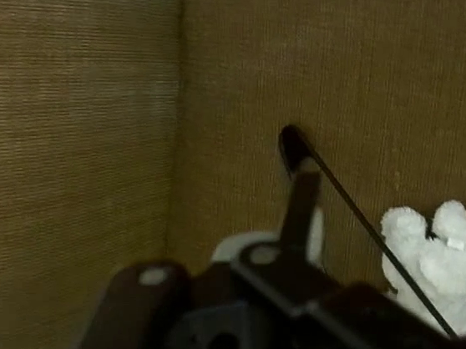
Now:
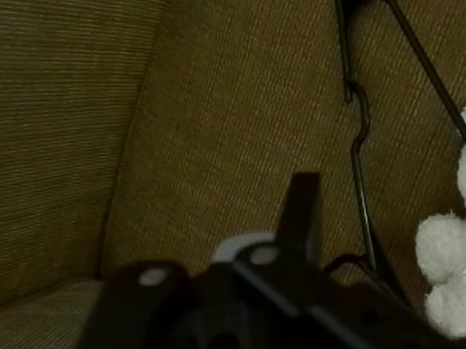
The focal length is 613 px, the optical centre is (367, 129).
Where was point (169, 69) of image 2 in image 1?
[184, 227]
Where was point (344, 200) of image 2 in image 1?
hidden
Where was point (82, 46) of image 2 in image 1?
[122, 230]
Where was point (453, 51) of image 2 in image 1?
[367, 178]
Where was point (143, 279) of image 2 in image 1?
on the gripper
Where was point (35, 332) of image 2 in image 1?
out of view
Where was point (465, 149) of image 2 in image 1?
[383, 248]
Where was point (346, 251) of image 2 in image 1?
hidden
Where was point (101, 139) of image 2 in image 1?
hidden
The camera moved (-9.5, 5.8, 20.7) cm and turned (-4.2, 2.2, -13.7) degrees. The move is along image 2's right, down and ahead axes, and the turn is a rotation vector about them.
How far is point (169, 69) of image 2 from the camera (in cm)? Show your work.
Same point in image 1: (184, 227)
Lens distortion: small
Corrected for the turn = (184, 227) rotated by (4.2, -2.2, 13.7) degrees = (147, 134)
Shift in y = 134 − 69 = 65 px
Pixels from centre = 134 − 129 = 5 px
Depth = (focal length × move down − pixels from centre × move ahead) ÷ shift = (613 × 5.8 − 5 × 20.7) ÷ 65 = (3555.4 − 103.5) ÷ 65 = 3451.9 ÷ 65 = 53.1 cm
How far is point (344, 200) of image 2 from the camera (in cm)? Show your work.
Same point in image 1: hidden, so can't triangulate
Depth ≈ 48.3 cm
